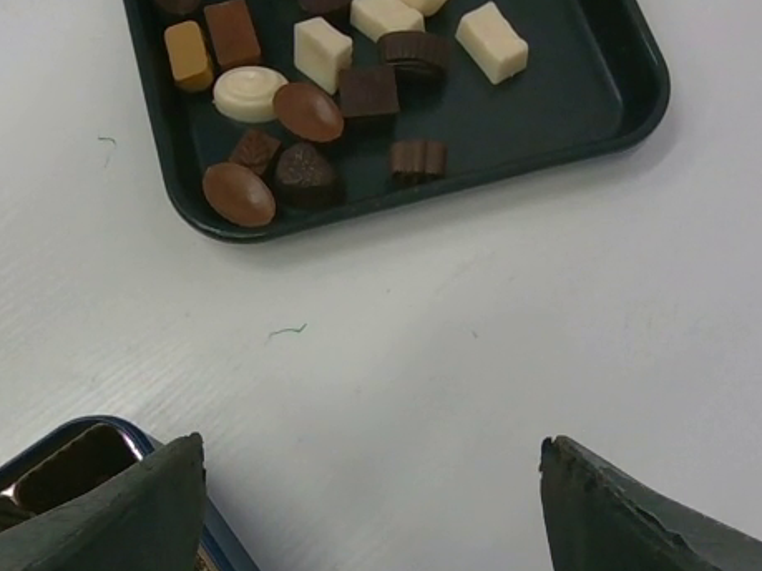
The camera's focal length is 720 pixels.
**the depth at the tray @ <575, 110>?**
Estimated at 35.7 centimeters.

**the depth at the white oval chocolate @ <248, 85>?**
Estimated at 34.3 centimeters.

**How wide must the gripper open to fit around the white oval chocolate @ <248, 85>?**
The white oval chocolate @ <248, 85>: about 2.8 centimeters.

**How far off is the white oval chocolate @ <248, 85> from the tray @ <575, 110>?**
Best guess: 16.1 centimeters.

